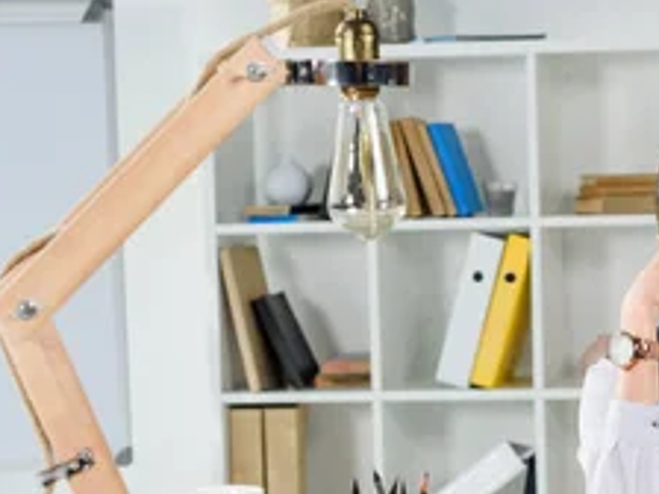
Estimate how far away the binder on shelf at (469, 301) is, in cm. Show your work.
Edge pixels: (487, 234), (451, 386)
True span ≈ 34.4 cm
Apparent span = √((487 - 451)² + (386 - 234)²) = 156 px
Focal length ≈ 2100 px
Distance from the camera = focal length · true span / apparent span = 2100 · 34.4 / 156 = 463.1 cm
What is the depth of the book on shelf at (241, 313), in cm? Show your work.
Edge pixels: (238, 243), (262, 391)
True span ≈ 33.1 cm
Apparent span = √((262 - 238)² + (391 - 243)²) = 150 px
Distance from the camera = focal length · true span / apparent span = 2100 · 33.1 / 150 = 463.4 cm
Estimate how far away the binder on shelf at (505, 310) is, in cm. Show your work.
Edge pixels: (526, 234), (490, 389)
True span ≈ 34.8 cm
Apparent span = √((526 - 490)² + (389 - 234)²) = 159 px
Distance from the camera = focal length · true span / apparent span = 2100 · 34.8 / 159 = 459.6 cm
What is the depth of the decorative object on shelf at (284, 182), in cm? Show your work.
Edge pixels: (289, 157), (289, 208)
True span ≈ 11.1 cm
Apparent span = 208 - 157 = 51 px
Distance from the camera = focal length · true span / apparent span = 2100 · 11.1 / 51 = 457.1 cm
